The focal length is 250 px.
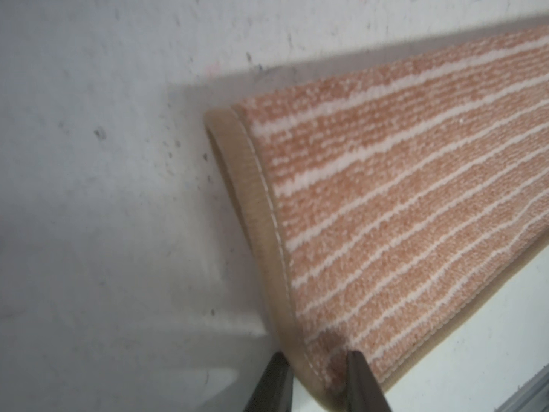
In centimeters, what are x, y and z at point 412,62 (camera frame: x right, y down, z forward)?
(5.1, -4.9, 8.9)

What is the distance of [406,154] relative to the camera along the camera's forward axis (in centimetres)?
9.0

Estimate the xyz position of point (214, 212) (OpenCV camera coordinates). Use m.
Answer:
(-0.018, 0.002, 0.078)

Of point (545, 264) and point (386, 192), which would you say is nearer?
point (386, 192)

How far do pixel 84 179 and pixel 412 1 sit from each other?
0.122 m

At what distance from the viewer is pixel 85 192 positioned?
0.217ft

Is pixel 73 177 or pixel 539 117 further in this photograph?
pixel 539 117

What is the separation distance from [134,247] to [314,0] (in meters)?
0.089

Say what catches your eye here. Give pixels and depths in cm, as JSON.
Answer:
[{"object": "dishcloth", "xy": [427, 207], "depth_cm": 10.2}]

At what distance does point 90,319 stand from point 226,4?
3.48 inches

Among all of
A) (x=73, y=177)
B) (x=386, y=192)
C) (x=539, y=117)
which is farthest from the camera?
(x=539, y=117)

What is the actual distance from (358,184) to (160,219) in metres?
0.062

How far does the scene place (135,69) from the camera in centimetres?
6.6

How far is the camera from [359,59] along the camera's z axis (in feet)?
0.285

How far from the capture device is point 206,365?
8.7cm

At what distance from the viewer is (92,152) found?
0.065 meters

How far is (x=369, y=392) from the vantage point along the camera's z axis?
69 mm

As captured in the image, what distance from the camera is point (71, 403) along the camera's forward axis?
2.85 inches
